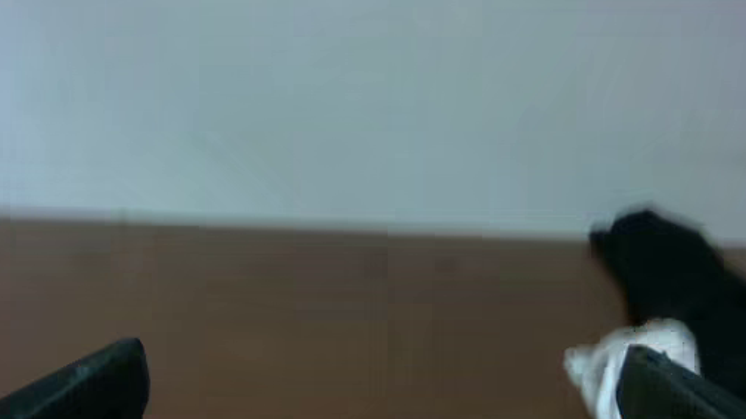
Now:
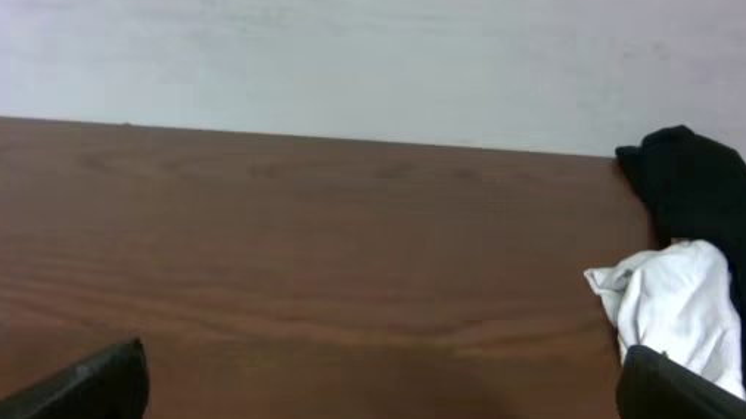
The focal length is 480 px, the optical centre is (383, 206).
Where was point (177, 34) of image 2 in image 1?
[169, 131]
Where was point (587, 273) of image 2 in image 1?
[567, 352]
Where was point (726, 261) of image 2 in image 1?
[696, 342]
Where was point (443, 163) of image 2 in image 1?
[424, 247]
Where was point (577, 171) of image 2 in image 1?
[553, 252]
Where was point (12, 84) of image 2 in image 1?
[5, 179]
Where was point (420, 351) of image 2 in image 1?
out of view
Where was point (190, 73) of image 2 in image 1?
[180, 165]
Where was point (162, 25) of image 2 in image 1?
[155, 123]
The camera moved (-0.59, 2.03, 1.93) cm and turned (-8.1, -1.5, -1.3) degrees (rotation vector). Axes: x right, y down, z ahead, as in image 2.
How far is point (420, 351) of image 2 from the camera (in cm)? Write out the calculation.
Same point in image 1: out of view, so can't triangulate
Depth by eye ≈ 31.9 cm
